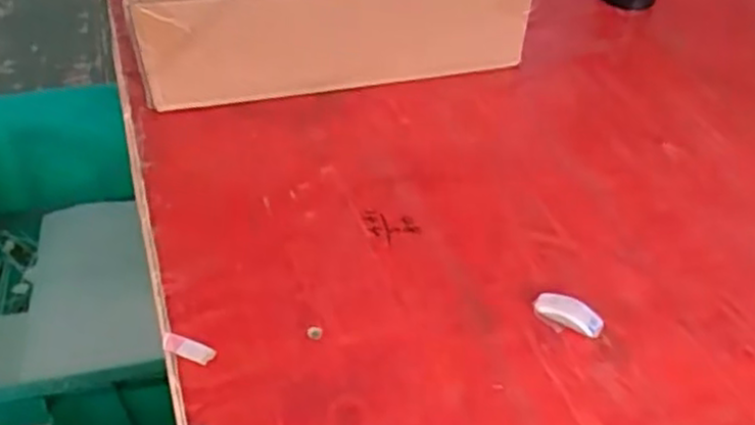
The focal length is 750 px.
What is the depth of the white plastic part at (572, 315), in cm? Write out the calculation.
Endpoints: (535, 298), (603, 327)
True size ≈ 5.1 cm
Size in the image = √((603 - 535)² + (327 - 298)²) = 74 px
Depth = focal length × true size / size in the image = 750 × 5.1 / 74 = 51.7 cm
